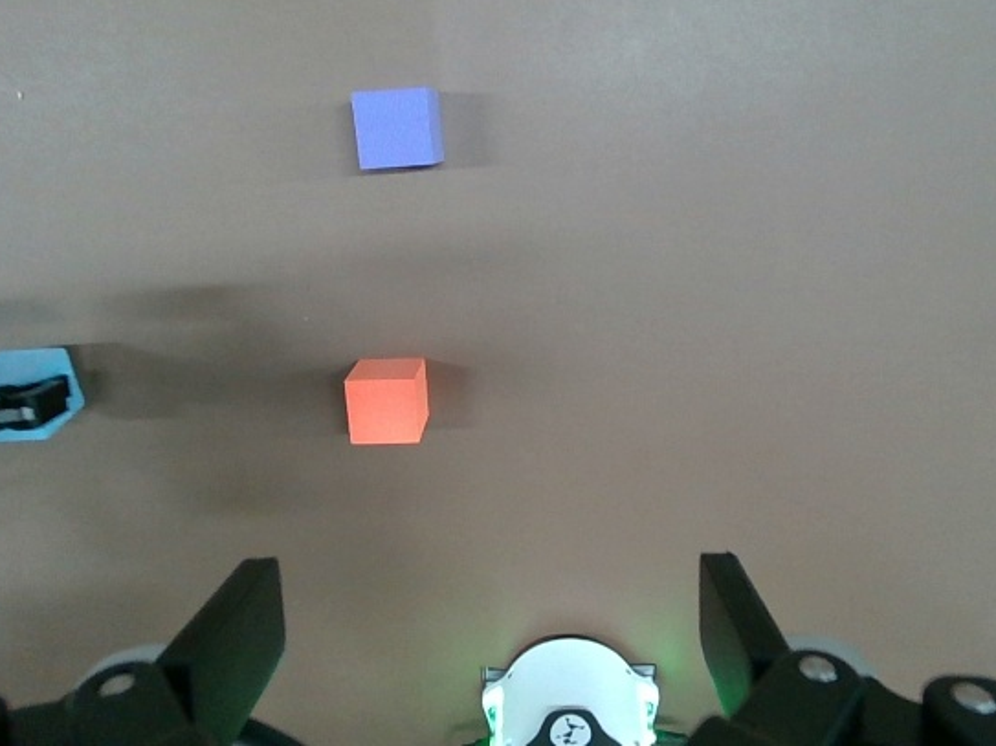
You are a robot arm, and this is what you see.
Input: If the camera photo were rotated 360 degrees, which side of the blue block located at (17, 365) would the small orange-red matte cube located at (384, 387) appear on: left or right?
Output: right
Input: If the small light sky-blue matte cube located at (397, 121) tows the blue block located at (17, 365) behind it, which way is the pair heading in the image, right or left?
Output: right
